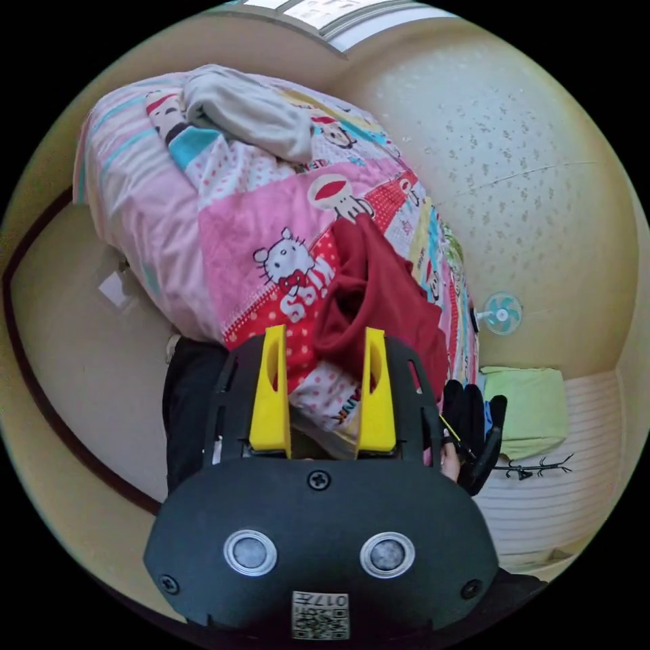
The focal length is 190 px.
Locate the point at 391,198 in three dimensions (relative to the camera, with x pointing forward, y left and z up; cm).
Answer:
(52.1, -20.8, 43.8)

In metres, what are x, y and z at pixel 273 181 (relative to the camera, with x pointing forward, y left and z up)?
(0.216, 0.079, 0.213)

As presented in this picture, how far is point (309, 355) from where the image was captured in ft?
0.712

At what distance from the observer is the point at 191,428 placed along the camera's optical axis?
0.158 m

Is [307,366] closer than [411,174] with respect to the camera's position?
Yes

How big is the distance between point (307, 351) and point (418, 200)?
106.3 cm

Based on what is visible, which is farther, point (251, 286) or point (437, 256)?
point (437, 256)

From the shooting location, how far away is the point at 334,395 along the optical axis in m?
0.242

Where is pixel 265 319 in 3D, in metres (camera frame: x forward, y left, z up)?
(0.187, 0.065, 0.012)

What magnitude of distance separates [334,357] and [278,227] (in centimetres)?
17.1

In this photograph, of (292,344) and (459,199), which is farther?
(459,199)

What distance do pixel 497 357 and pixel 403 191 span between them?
6.746ft

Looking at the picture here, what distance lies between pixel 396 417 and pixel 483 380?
2.495 metres

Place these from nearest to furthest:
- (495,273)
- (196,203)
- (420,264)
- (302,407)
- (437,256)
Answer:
(196,203) < (302,407) < (420,264) < (437,256) < (495,273)

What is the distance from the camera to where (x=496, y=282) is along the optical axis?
1205 millimetres

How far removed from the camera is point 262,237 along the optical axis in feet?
0.611

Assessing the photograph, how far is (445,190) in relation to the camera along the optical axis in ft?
3.230

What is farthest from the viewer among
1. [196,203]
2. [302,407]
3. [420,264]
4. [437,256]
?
[437,256]

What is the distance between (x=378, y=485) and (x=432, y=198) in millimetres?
1624

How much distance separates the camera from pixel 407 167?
2.972ft

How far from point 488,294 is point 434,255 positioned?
108.1cm

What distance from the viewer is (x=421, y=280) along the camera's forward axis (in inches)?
22.06

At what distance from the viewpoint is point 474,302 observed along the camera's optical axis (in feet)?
4.706
